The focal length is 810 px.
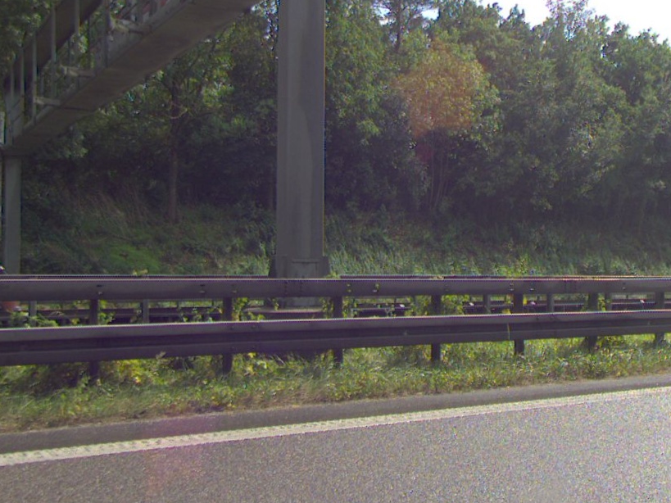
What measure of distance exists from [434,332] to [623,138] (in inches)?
1991

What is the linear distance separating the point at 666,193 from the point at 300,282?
182 ft

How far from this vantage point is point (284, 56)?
9605 millimetres

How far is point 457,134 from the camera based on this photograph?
48.8 metres

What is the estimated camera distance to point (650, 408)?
288 inches

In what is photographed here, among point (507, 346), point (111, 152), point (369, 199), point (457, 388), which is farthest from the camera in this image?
point (369, 199)

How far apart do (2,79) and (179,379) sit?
24.9 meters

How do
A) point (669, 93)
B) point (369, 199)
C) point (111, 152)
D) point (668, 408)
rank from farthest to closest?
point (669, 93) → point (369, 199) → point (111, 152) → point (668, 408)

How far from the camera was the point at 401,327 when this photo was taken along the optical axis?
8893 millimetres

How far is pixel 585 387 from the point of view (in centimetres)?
827

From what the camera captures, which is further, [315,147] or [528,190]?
[528,190]

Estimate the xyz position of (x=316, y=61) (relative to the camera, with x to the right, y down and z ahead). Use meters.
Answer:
(-0.23, -2.20, 9.72)

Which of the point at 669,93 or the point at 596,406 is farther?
the point at 669,93

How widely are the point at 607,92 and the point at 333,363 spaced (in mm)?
52979

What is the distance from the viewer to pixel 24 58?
27206 mm

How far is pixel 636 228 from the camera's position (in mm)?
52267

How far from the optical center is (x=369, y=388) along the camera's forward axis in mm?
8111

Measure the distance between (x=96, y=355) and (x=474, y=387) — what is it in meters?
3.93

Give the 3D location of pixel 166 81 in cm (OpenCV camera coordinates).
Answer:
(-762, -738, 3644)

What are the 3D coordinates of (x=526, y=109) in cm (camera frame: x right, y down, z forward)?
(1138, -818, 4801)

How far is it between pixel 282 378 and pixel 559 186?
152 feet

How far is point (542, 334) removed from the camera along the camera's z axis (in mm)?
11875

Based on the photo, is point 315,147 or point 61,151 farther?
point 61,151
